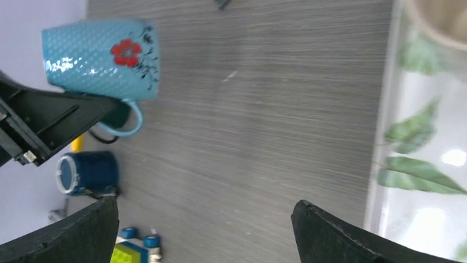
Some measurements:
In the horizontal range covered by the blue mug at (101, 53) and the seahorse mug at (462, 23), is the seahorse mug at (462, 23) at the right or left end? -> right
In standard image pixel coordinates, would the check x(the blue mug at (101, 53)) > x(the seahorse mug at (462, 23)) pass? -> no
